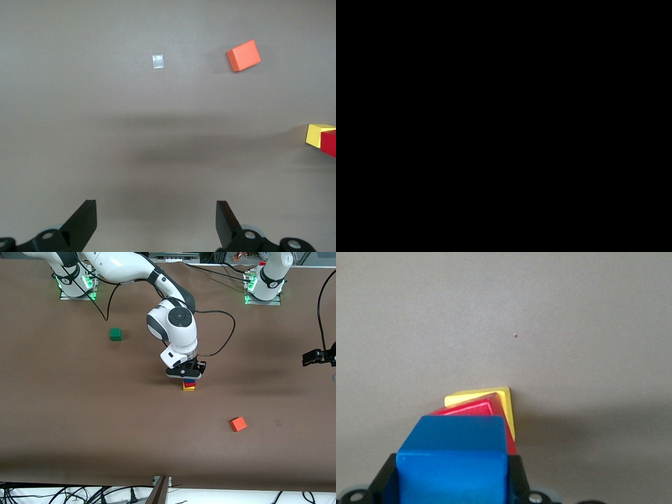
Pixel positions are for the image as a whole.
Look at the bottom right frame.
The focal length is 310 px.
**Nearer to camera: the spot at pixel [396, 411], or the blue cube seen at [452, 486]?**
blue cube seen at [452, 486]

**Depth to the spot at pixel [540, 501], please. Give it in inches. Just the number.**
4.6

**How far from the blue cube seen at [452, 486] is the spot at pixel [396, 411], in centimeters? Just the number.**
19.1

